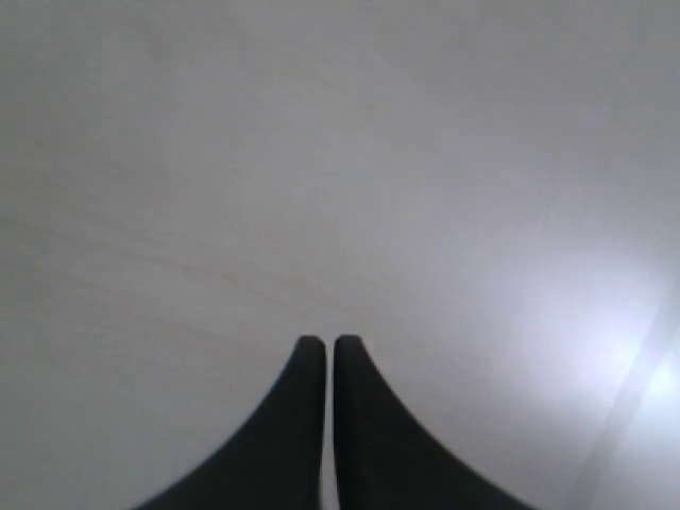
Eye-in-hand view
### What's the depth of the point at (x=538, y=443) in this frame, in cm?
roughly 36.9 centimeters

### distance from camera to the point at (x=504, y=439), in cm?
roughly 34.8 centimeters

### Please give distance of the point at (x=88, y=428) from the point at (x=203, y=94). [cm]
roughly 13.6 centimeters

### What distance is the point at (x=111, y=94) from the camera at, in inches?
roughly 6.7 inches

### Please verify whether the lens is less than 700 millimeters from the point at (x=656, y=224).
yes

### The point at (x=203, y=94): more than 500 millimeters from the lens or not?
no

